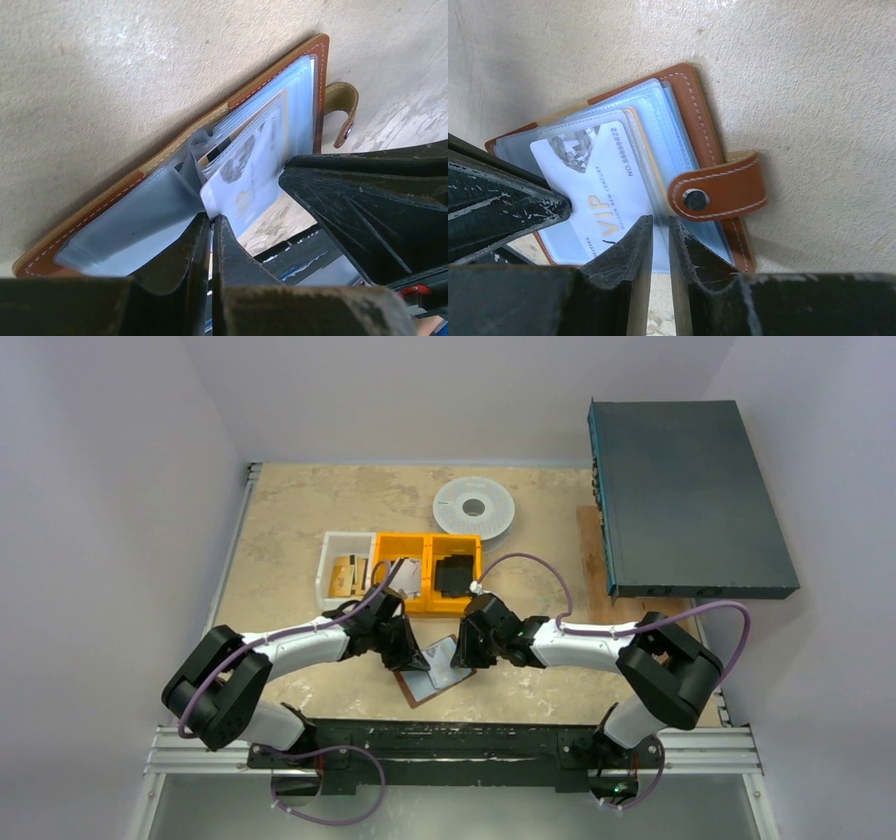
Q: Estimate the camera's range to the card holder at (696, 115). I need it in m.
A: Around 0.126 m
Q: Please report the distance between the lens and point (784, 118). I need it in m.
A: Around 0.115 m
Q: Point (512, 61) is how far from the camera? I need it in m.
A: Around 0.175 m
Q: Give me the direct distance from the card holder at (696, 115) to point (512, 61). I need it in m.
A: Around 0.121 m
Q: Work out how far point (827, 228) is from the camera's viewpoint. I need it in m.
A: Around 0.123 m
